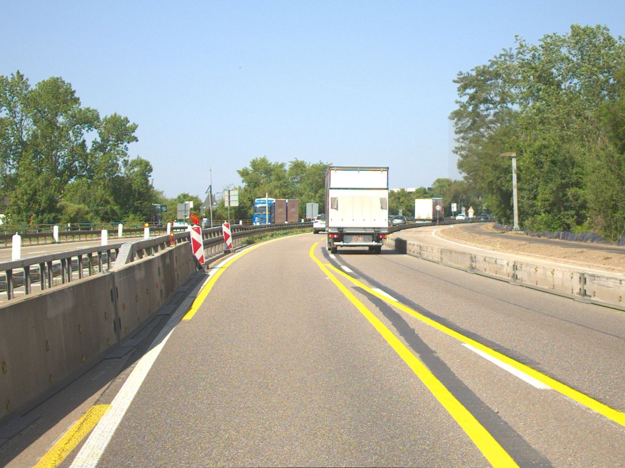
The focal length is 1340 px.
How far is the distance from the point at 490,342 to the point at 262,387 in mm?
5075

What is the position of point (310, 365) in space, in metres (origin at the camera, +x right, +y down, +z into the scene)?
(-0.02, 1.34, 13.65)

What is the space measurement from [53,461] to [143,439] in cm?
85

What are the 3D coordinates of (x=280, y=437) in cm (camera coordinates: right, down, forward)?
(-22, 140, 924)

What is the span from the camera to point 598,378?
12.6 metres

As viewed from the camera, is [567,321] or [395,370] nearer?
[395,370]

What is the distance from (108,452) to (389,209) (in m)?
42.0

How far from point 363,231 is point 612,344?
34365 mm

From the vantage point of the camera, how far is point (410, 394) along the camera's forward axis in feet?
37.5

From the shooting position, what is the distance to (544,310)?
21.6 meters

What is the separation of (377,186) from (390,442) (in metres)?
41.4

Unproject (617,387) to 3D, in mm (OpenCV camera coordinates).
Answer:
(2764, 1382, 12113)

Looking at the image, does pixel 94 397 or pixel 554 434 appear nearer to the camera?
pixel 554 434

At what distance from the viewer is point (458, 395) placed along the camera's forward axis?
1144cm

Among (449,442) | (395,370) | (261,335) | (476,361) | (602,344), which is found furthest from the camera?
(261,335)

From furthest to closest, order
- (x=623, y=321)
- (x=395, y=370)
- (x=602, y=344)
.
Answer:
(x=623, y=321)
(x=602, y=344)
(x=395, y=370)

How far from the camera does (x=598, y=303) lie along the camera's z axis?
75.5 feet

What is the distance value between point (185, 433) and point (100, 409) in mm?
1423

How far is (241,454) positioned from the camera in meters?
8.64

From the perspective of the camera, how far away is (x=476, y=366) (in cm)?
1370

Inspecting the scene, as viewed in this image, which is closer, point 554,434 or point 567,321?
point 554,434

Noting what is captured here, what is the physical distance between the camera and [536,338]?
660 inches

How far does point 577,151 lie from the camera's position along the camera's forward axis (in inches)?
3130
